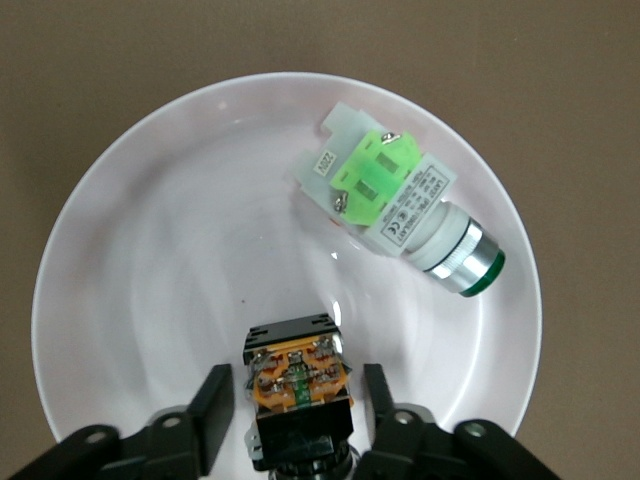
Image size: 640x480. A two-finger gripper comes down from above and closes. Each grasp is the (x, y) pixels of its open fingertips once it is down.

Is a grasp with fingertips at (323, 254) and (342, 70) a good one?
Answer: Yes

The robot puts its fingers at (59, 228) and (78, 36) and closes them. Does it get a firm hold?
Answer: No

